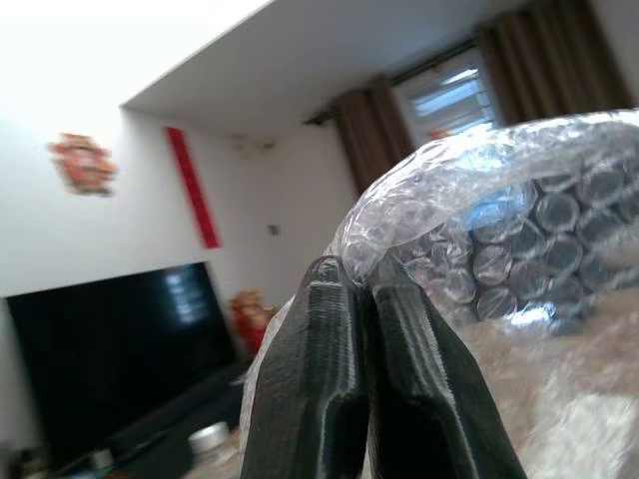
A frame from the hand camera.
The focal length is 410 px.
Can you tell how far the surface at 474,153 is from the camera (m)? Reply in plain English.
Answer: The estimated depth of the surface at 474,153 from the camera is 0.110 meters.
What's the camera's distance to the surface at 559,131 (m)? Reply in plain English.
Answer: The scene depth at the surface at 559,131 is 0.110 meters.
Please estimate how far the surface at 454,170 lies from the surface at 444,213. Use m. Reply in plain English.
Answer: Taking depth into account, the surface at 454,170 and the surface at 444,213 are 0.012 meters apart.
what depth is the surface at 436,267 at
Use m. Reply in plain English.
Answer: The range from the camera to the surface at 436,267 is 0.117 meters.
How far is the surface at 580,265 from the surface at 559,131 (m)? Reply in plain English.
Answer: A straight line from the surface at 580,265 to the surface at 559,131 would be 0.043 meters long.
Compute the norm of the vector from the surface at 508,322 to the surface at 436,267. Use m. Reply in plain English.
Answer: In the real scene, the surface at 508,322 and the surface at 436,267 are separated by 0.033 meters, point to point.
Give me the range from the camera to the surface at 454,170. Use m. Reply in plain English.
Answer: The surface at 454,170 sits 0.110 meters from the camera.
